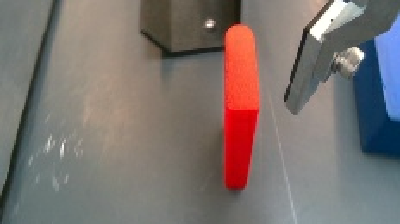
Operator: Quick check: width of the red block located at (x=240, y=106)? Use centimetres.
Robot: around 2.0 cm
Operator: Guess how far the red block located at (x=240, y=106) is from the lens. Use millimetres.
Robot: around 159 mm
